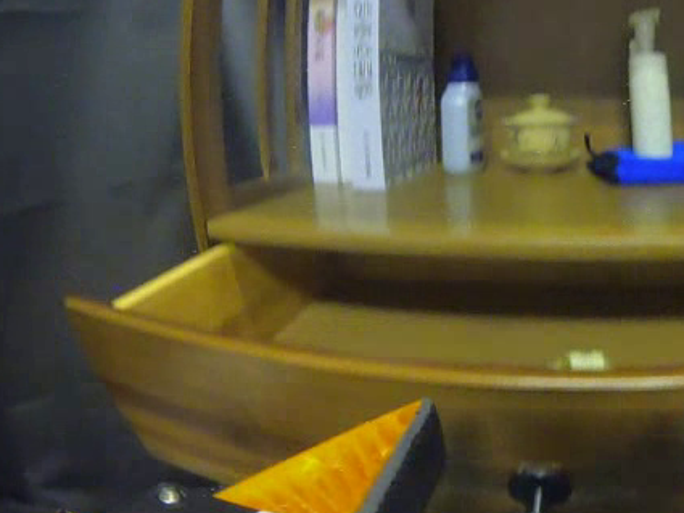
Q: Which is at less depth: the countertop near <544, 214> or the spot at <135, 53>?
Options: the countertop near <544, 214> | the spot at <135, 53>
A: the countertop near <544, 214>
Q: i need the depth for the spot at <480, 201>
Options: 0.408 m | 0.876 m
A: 0.408 m
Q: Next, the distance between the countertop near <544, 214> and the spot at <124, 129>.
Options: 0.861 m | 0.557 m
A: 0.861 m
